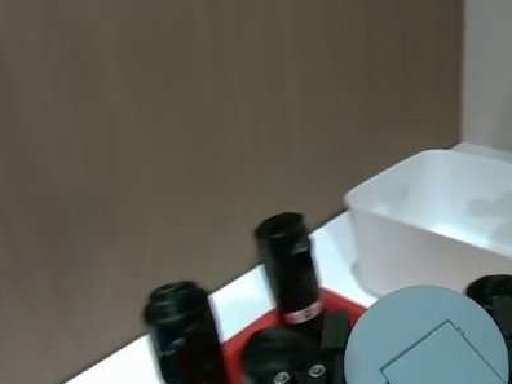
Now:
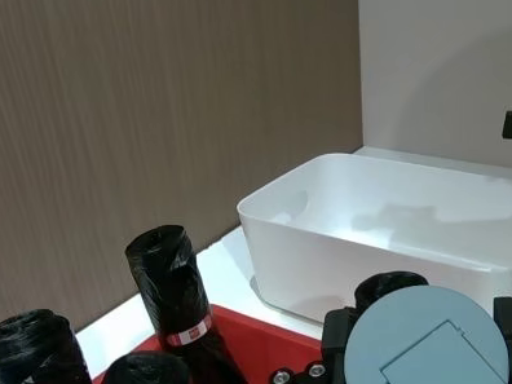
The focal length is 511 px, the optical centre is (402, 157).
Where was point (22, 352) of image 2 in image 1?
[173, 316]
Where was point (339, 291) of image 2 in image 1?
[439, 286]
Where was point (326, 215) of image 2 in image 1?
[426, 209]
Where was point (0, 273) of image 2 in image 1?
[146, 242]
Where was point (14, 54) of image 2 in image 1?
[165, 51]
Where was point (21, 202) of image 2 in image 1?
[164, 181]
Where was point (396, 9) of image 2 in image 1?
[504, 6]
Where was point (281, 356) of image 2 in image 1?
hidden
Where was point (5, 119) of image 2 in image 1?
[156, 108]
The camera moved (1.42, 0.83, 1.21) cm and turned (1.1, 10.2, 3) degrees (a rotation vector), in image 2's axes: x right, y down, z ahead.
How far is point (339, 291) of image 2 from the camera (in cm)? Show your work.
Match in image 1: (439, 286)
Lens distortion: small
Without the rotation = (439, 286) rotated by (-1.1, -10.2, -3) degrees = (355, 297)
Shift in x = 355 - 339 = 16 px
Pixels from centre = 355 - 402 = -47 px
Depth = (focal length * move right - pixels from centre * move ahead) / shift = (511 * 1.42 - (-47) * 1.21) / 16 = (725.62 - (-56.87)) / 16 = 782.49 / 16 = 48.9 cm
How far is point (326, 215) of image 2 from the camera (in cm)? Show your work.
Match in image 1: (426, 209)
Lens distortion: small
Without the rotation = (426, 209) rotated by (-1.1, -10.2, -3) degrees = (338, 220)
Shift in x = 338 - 326 = 12 px
Pixels from centre = 338 - 402 = -64 px
Depth = (focal length * move right - pixels from centre * move ahead) / shift = (511 * 1.42 - (-64) * 1.21) / 12 = (725.62 - (-77.44)) / 12 = 803.06 / 12 = 66.9 cm
